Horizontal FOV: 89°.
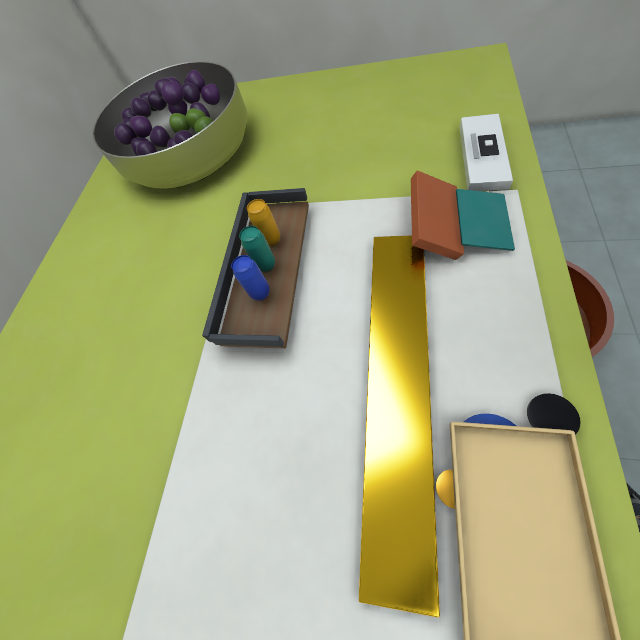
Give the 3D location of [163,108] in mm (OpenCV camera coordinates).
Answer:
(-397, -536, 822)

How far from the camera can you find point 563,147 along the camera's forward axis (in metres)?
1.58

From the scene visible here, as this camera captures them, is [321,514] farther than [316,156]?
No

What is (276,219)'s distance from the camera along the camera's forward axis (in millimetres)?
658

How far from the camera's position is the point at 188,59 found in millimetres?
1572

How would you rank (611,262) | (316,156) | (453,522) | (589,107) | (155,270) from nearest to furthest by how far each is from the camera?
(453,522) → (155,270) → (316,156) → (611,262) → (589,107)

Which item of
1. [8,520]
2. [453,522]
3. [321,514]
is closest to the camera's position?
[453,522]

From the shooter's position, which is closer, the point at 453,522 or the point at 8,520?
the point at 453,522

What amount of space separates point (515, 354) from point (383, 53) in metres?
1.60

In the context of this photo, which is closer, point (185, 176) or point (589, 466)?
point (589, 466)

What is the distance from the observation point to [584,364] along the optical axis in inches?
18.10

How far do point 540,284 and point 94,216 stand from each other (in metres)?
0.99

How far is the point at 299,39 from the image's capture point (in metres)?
1.45

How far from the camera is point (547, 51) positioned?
4.590 ft

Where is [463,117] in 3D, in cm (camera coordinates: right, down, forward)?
(31.0, -43.8, 70.1)

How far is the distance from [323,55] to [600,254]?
4.855ft

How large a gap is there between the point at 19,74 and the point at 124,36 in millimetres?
545

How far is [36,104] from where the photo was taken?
127.4 centimetres

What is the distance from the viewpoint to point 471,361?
0.48m

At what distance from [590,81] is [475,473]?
1.97 m

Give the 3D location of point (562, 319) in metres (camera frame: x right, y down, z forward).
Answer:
(0.369, -0.001, 0.493)

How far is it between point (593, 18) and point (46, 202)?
231.3cm

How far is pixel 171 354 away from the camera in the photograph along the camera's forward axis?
59.3cm
